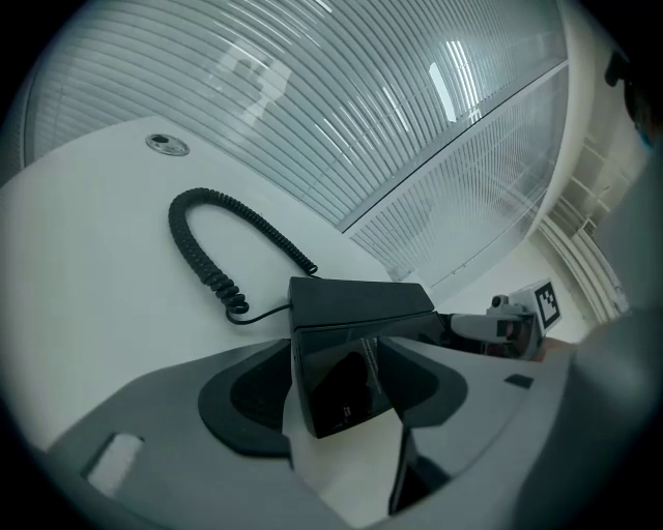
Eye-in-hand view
Prompt: What's the z-distance of the spot at (344, 251) from the camera? A rough figure will do. Reply in plain English.
Response: 38 cm from the camera.

Prompt: Where along the depth axis is the spot at (339, 149), counting from the camera? A rough figure will do. Reply in plain English.
Response: Its depth is about 31 cm.

Prompt: Q: distance between the spot at (316, 146) and the spot at (381, 313)? A rough figure will do. Reply in plain English.
Response: Approximately 36 cm.

Prompt: How much deeper does the spot at (316, 146) sit in the image than the spot at (237, 197)? A rough figure will do. Reply in plain English.
Response: The spot at (316, 146) sits 11 cm further back.

Prompt: From this vantage point, how far off is the spot at (381, 313)? A rough figure will do. Reply in plain English.
Response: It's about 12 cm away.

Prompt: Is the spot at (248, 163) set back farther from the camera than the spot at (229, 247)?
Response: Yep.

